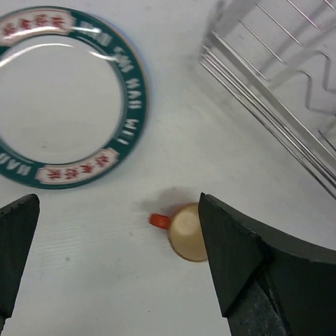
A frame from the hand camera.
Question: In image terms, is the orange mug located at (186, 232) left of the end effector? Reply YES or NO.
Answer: NO.

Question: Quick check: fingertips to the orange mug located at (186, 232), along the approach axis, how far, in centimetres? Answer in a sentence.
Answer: The along-axis distance from the fingertips to the orange mug located at (186, 232) works out to 6.7 cm.

